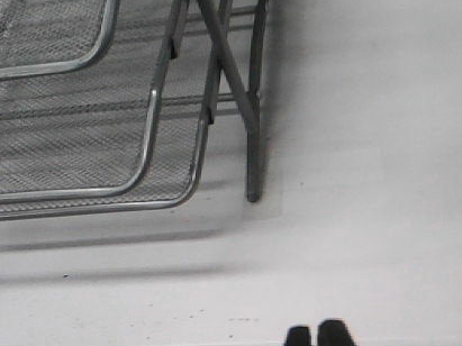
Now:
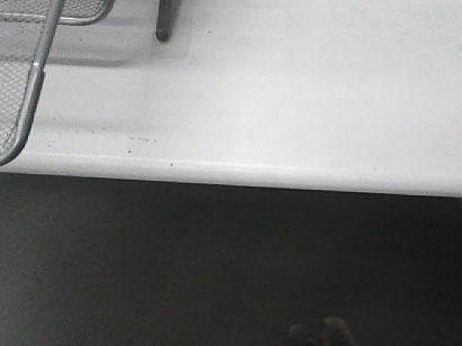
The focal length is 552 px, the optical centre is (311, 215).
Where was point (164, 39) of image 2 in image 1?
[255, 200]
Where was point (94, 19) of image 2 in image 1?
[181, 200]
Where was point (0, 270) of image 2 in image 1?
out of view
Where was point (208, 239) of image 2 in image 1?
out of view
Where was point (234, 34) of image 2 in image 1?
[328, 182]
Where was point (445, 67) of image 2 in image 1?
out of view
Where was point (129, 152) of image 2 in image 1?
[230, 336]
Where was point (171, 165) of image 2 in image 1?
out of view
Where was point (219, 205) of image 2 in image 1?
hidden
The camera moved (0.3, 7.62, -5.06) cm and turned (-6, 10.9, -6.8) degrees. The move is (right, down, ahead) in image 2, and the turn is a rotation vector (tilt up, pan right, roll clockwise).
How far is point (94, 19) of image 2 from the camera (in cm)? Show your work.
Same point in image 1: (181, 200)
Lens distortion: small
With the camera's turn undone = (181, 200) rotated by (6, -10.9, 6.8) degrees = (68, 116)
Disparity in y = 116 − 19 = 97 px
Pixels from centre = 116 − 215 = -99 px
Depth = (focal length × move down − pixels from centre × move ahead) ÷ disparity = (552 × 7.62 − (-99) × (-5.06)) ÷ 97 = (4206.24 − 500.94) ÷ 97 = 3705.3 ÷ 97 = 38.2 cm
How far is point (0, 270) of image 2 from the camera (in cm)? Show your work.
Same point in image 1: out of view, so can't triangulate
Estimated depth ≈ 111.0 cm
